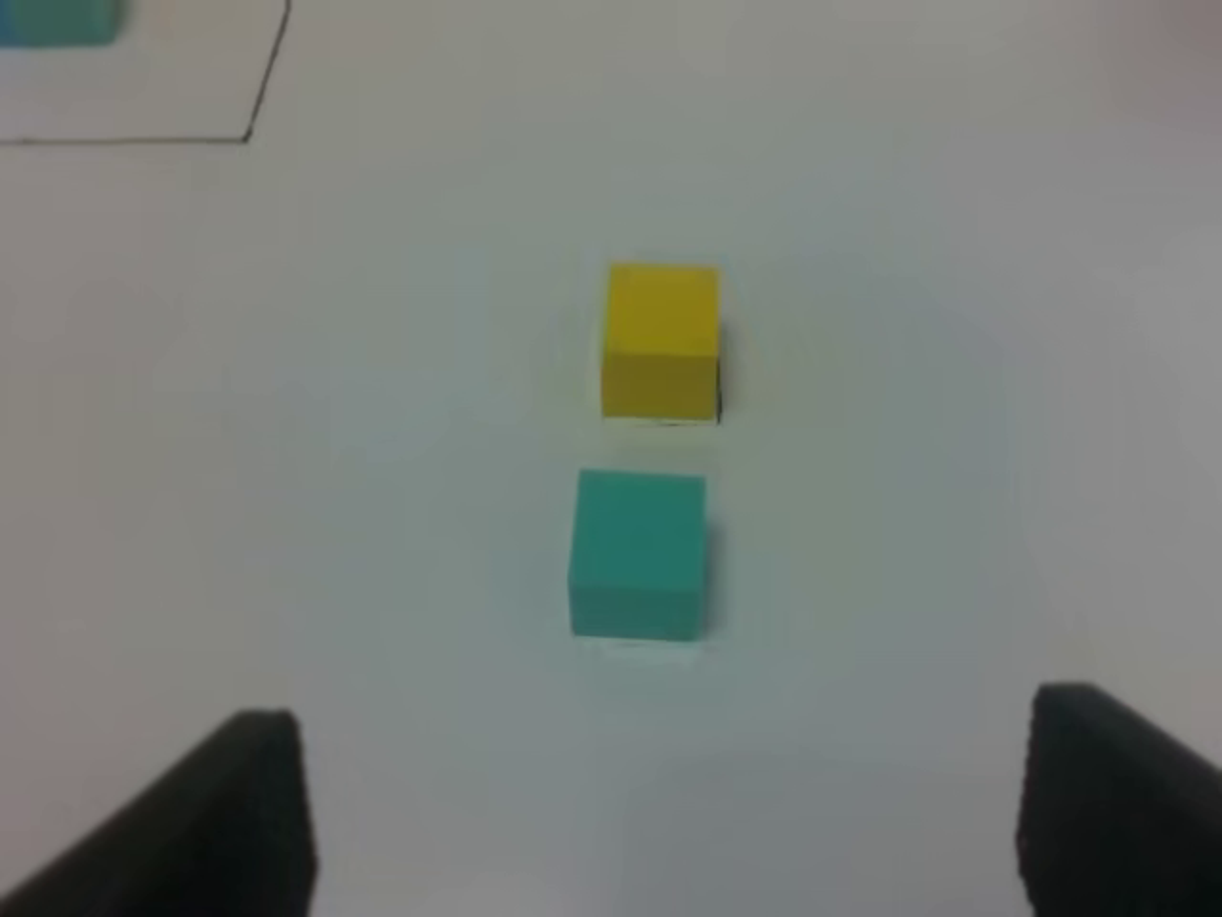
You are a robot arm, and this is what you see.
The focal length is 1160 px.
The width across the teal-green cube near (638,554) works out to 1.6 inches.
The camera is separated from the yellow cube near (659,341) by 15.7 inches.
The range from the camera to the teal-green cube near (638,554) is 13.9 inches.
